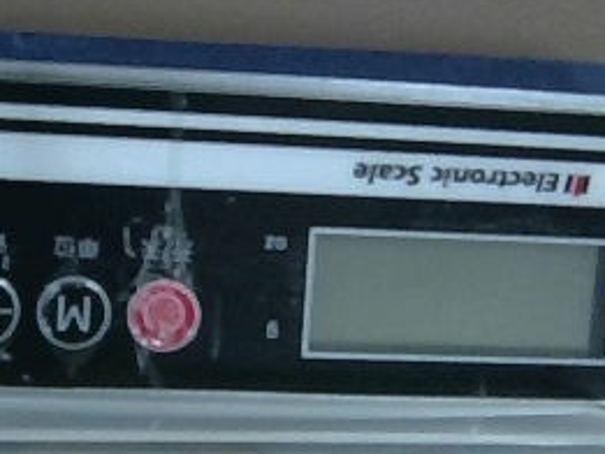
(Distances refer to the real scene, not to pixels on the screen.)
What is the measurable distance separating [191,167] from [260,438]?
4.4 cm

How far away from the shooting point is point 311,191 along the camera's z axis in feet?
0.578

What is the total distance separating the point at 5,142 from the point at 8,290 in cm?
2.3

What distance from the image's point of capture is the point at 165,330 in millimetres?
170

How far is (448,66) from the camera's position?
0.663ft

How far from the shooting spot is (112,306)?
168 millimetres

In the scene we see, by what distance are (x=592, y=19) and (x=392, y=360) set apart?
2.97 inches

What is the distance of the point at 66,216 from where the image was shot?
0.166m

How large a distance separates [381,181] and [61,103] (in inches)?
2.08

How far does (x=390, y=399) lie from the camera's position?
179mm

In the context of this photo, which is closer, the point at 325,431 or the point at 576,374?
the point at 325,431

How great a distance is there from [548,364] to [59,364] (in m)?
0.082

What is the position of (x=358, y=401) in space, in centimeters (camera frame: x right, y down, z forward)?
(0.9, 2.8, 17.7)

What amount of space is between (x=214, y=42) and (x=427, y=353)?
0.065m

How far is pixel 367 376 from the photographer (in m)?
0.179

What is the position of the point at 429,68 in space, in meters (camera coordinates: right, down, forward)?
(0.022, -0.028, 0.201)

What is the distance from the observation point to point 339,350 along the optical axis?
178 mm

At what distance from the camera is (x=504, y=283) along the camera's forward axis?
0.185 meters

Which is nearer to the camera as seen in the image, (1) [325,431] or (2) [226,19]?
(1) [325,431]

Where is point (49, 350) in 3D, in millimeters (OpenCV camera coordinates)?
(-40, 19, 166)
